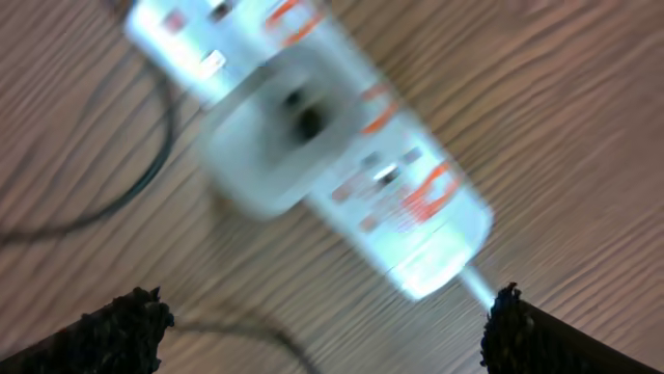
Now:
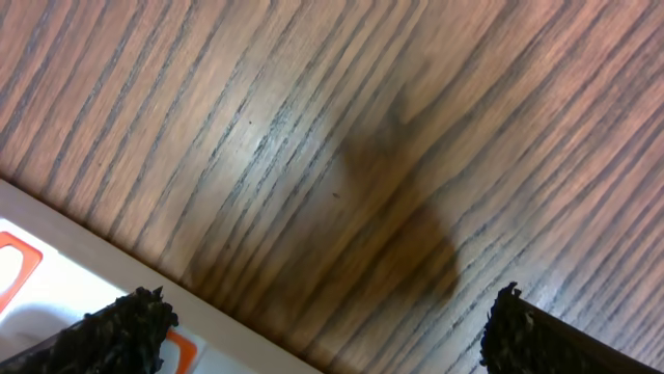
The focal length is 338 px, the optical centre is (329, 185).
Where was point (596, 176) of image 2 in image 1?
[608, 76]
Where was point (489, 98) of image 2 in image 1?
[579, 13]
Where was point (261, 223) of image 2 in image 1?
[435, 46]
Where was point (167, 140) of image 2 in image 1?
out of view
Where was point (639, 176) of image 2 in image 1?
[626, 82]
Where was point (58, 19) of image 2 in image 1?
out of view
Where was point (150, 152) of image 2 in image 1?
out of view
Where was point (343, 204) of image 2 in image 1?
[484, 49]
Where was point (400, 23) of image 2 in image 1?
out of view
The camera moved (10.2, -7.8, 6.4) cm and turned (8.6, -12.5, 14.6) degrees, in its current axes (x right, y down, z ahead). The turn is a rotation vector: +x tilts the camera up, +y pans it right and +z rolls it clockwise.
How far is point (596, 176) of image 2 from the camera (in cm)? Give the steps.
Match in image 1: (608, 76)
Lens distortion: small
With the camera's turn undone = (608, 76) rotated by (-8.6, 12.5, -14.6) degrees = (697, 25)
Disparity in y = 25 - 176 = -151 px
Pixels from centre = 25 - 185 = -160 px
Depth = (focal length * move down - pixels from centre * move ahead) / disparity = (338 * (-7.8) - (-160) * 6.4) / (-151) = (-2636.4 - (-1024)) / (-151) = -1612.4 / (-151) = 10.7 cm
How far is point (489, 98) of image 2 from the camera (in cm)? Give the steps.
Match in image 1: (579, 13)
Lens distortion: small
With the camera's turn undone = (579, 13) rotated by (-8.6, 12.5, -14.6) degrees = (631, -24)
Disparity in x = 631 - 489 = 142 px
Pixels from centre = 631 - 329 = 302 px
Depth = (focal length * move right - pixels from centre * move ahead) / disparity = (338 * 10.2 - 302 * 6.4) / 142 = (3447.6 - 1932.8) / 142 = 1514.8 / 142 = 10.7 cm
